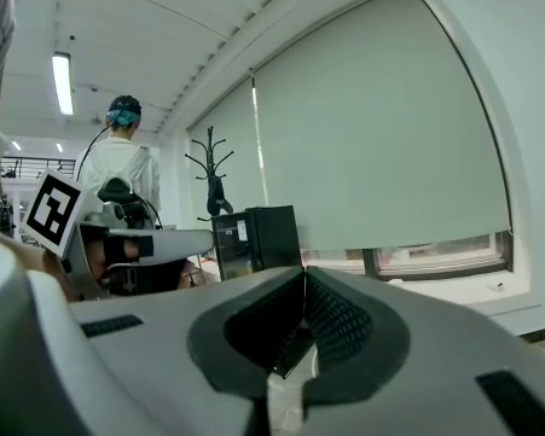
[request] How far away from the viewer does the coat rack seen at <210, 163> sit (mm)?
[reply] Approx. 1358 millimetres
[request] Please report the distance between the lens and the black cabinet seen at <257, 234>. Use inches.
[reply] Approx. 38.9 inches
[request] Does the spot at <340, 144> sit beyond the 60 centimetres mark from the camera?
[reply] Yes
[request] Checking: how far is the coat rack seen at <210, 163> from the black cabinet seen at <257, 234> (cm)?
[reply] Approx. 73.4 centimetres
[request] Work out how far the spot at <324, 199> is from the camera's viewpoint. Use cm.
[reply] Approx. 126.7 centimetres
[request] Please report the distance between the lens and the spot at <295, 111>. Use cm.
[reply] Approx. 130.9 centimetres
